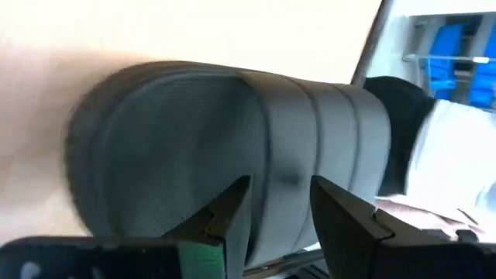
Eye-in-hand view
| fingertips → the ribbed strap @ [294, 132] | 2.6 centimetres |
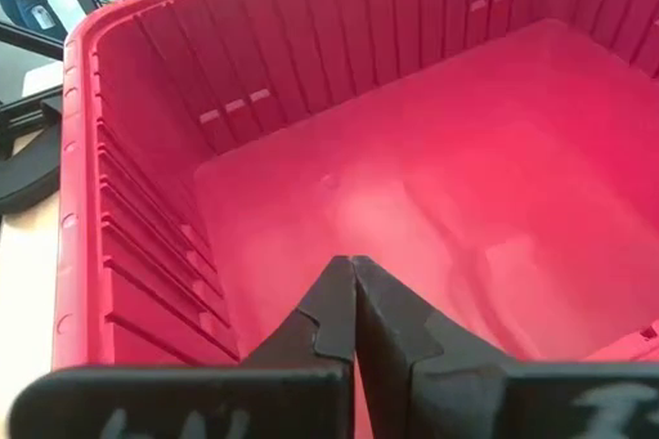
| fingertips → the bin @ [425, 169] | 37.6 centimetres |
